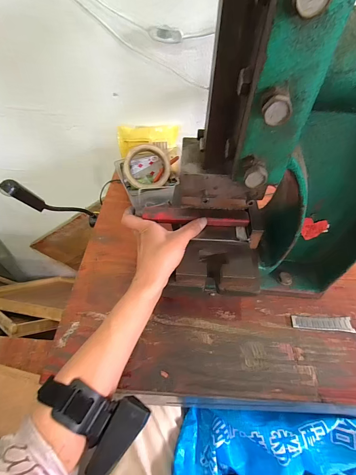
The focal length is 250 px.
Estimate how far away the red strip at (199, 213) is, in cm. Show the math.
Edge pixels: (141, 214), (249, 219)
Actual span ≈ 15.6 cm
Span in the image = √((249 - 141)² + (219 - 214)²) = 108 px
Distance = focal length × actual span / span in the image = 250 × 15.6 / 108 = 36.1 cm
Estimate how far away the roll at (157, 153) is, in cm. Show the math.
Edge pixels: (122, 166), (171, 166)
Actual span ≈ 10.6 cm
Span in the image = 171 - 122 = 49 px
Distance = focal length × actual span / span in the image = 250 × 10.6 / 49 = 54.1 cm
